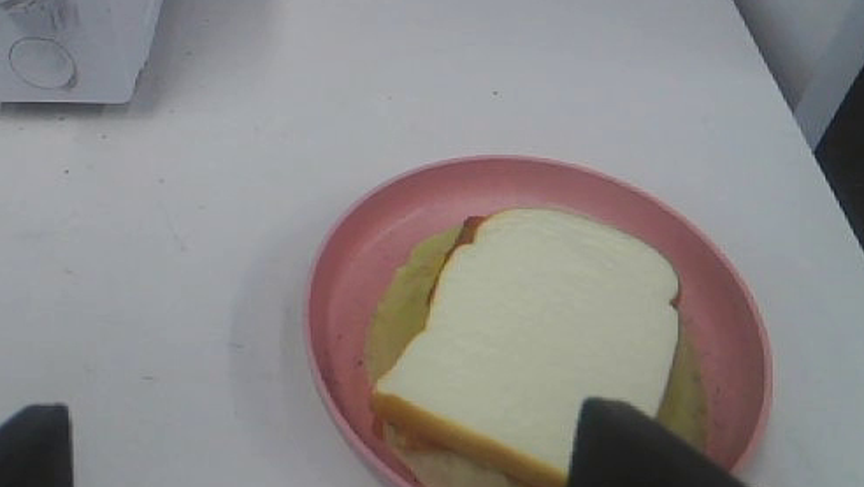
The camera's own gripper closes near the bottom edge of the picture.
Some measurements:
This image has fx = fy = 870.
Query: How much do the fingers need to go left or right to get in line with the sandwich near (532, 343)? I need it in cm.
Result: Right 9.3cm.
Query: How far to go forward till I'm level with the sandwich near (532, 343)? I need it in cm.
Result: 22.3cm.
